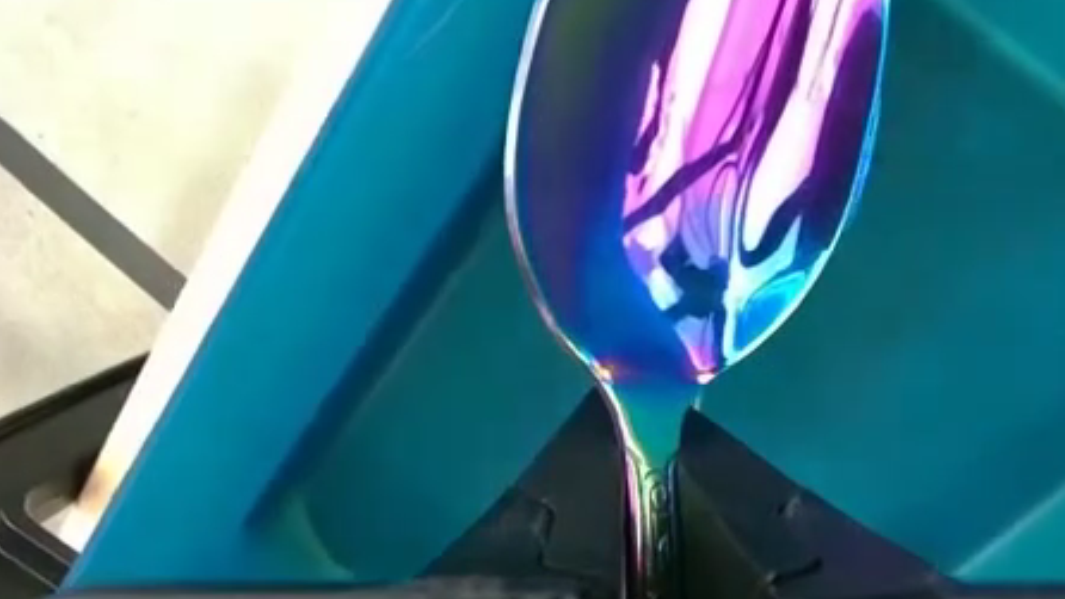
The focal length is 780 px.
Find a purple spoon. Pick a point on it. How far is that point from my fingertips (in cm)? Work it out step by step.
Where the fingertips would meet: pixel (634, 421), depth ≈ 11.0 cm
Purple spoon: pixel (696, 89), depth ≈ 8.5 cm
Ahead = object depth - fingertip depth = 8.5 - 11.0 = -2.5 cm
Right of the fingertips ≈ 0.4 cm
Down from the fingertips ≈ -4.1 cm
Distance = √(ahead² + right² + down²) = √((-2.5)² + 0.4² + (-4.1)²) = 4.8 cm
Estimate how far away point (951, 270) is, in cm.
12.6
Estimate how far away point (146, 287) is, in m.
1.23
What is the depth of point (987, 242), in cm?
12.3
